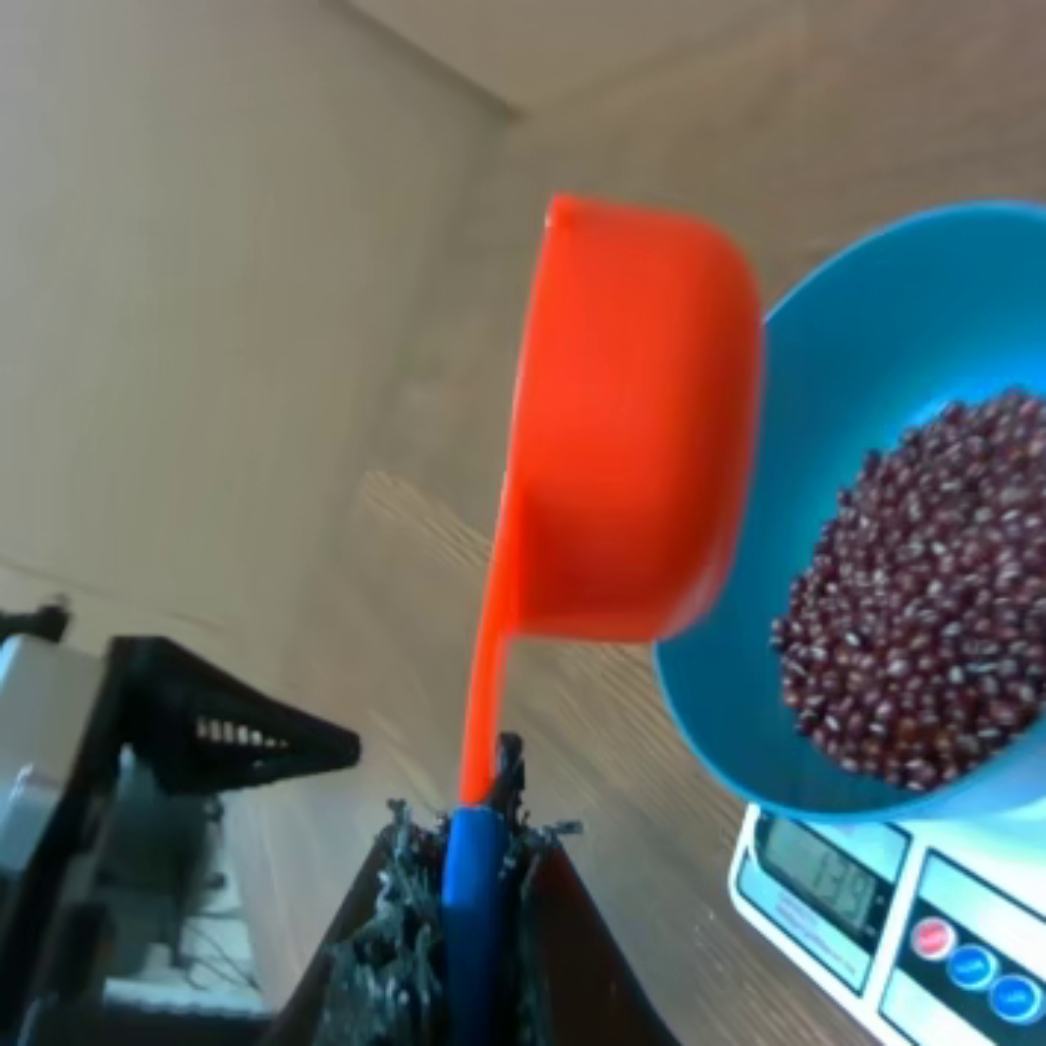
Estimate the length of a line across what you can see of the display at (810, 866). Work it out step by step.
Physical span ≈ 4.6 cm
Edges: (765, 837), (871, 907)
Span in the image = √((871 - 765)² + (907 - 837)²) = 127 px
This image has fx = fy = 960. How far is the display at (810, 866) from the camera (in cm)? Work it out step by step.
Distance = focal length × physical span / span in the image = 960 × 4.6 / 127 = 34.8 cm
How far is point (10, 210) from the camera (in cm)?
86.0
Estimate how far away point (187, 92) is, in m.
0.887
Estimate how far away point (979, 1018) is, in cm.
26.8
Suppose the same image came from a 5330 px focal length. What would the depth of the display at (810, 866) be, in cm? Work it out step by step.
Distance = focal length × physical span / span in the image = 5330 × 4.6 / 127 = 193.1 cm
